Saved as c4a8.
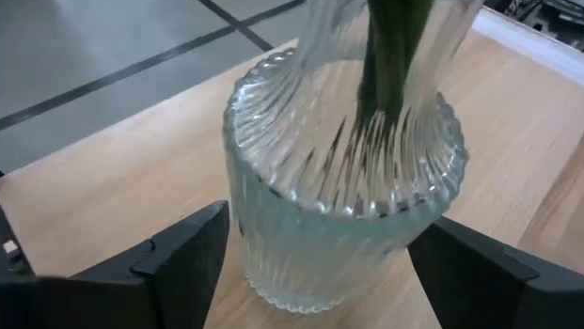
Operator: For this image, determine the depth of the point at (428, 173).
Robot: 2.8 inches.
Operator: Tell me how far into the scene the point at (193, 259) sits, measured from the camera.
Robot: 3.0 inches.
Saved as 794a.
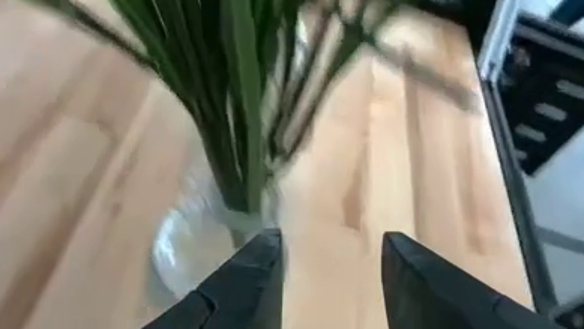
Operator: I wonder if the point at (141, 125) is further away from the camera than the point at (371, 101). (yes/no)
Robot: No.
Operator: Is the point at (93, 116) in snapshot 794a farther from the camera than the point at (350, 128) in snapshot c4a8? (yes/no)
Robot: Yes.
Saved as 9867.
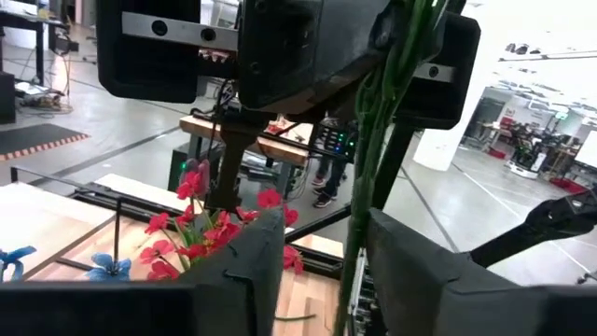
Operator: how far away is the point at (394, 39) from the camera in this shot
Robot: 3.2 inches.
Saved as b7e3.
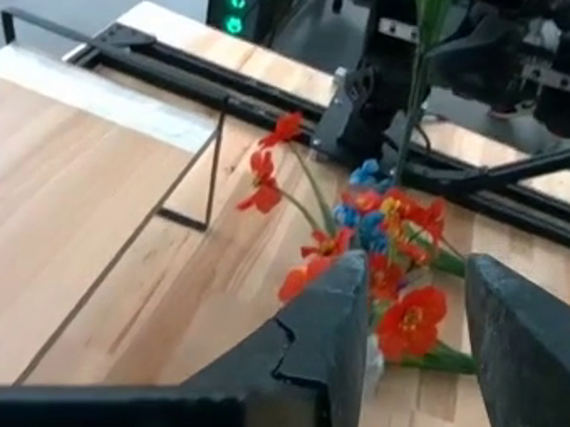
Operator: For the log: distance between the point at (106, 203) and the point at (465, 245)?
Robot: 17.1 inches.
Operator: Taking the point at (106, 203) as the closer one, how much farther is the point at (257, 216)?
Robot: 8.6 inches.
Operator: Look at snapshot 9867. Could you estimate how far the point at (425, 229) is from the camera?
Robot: 126.5 inches.
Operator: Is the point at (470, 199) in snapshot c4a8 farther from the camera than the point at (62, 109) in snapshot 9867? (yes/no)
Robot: No.
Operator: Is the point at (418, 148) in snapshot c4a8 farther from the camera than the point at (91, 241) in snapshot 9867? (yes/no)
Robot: No.
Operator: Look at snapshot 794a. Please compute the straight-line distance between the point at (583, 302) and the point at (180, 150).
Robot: 11.3 inches.
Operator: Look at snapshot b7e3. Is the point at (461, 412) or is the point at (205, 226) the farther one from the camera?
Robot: The point at (205, 226).
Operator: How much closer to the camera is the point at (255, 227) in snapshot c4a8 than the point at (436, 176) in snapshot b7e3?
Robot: 24.3 inches.
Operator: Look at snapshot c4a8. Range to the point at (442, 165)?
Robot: 2.9 inches.
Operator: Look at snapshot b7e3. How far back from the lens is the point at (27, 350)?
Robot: 13.1 inches.
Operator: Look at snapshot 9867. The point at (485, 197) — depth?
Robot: 191.5 inches.
